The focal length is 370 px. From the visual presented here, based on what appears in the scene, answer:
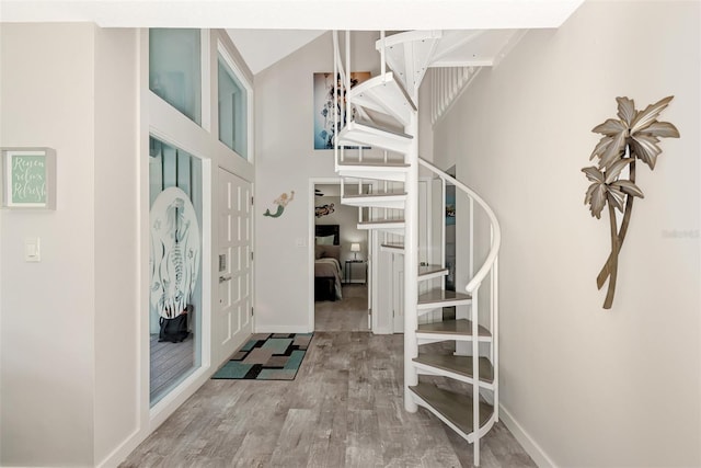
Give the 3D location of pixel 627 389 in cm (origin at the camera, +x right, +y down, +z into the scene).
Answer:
(108, 61, 146)

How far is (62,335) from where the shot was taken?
190 cm

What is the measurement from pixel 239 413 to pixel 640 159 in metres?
2.77

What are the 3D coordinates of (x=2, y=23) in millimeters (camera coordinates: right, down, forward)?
(-1744, -1055, 1877)

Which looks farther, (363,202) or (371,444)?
(363,202)

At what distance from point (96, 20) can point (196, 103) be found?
4.74ft

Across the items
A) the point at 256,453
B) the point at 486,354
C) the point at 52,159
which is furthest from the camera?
the point at 486,354

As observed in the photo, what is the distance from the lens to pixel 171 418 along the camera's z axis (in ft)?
8.64

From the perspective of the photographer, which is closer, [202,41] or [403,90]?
[403,90]

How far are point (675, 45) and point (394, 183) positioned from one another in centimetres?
361

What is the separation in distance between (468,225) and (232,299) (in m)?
2.57

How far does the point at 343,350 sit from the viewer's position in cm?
420

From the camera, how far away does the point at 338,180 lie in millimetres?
4773

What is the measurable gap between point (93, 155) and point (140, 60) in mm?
748

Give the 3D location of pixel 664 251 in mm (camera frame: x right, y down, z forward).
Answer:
(1062, 59, 1267)

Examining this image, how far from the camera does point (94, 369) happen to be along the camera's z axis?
6.24ft

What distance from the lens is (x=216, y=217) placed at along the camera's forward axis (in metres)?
3.55

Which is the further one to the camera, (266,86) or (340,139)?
(266,86)

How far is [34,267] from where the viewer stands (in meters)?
1.90

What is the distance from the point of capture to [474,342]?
219 cm

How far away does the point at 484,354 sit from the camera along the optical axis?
115 inches

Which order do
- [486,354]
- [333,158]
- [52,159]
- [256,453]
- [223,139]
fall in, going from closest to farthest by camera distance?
[52,159] < [256,453] < [486,354] < [223,139] < [333,158]

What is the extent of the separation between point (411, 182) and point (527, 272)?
1.10 m
